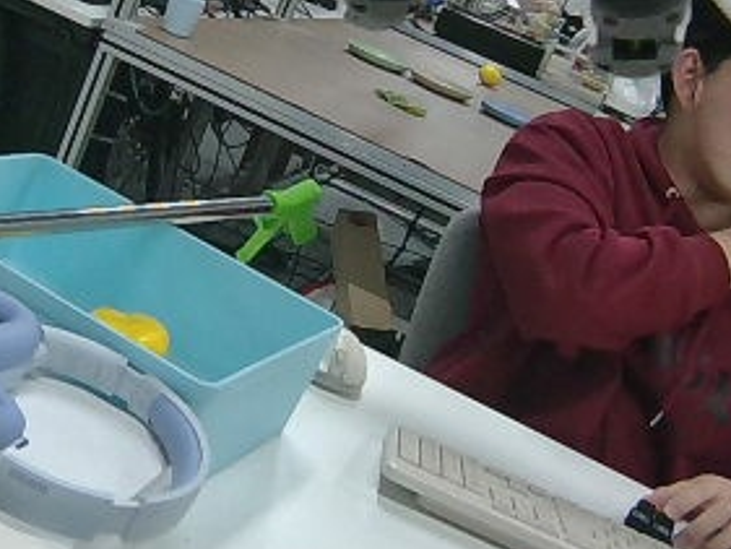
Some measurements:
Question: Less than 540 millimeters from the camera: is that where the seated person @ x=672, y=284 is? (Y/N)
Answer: N.

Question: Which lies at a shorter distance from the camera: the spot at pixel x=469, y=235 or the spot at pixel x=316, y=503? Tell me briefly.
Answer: Closer: the spot at pixel x=316, y=503

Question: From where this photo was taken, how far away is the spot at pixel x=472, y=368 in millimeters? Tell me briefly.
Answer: About 1241 millimeters from the camera.

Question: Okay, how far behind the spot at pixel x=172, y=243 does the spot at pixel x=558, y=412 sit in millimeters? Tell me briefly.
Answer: Roughly 274 millimeters.

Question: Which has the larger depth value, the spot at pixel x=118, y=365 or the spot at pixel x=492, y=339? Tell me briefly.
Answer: Farther: the spot at pixel x=492, y=339

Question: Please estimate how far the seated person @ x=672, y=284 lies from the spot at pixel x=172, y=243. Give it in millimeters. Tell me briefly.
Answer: roughly 482 millimeters

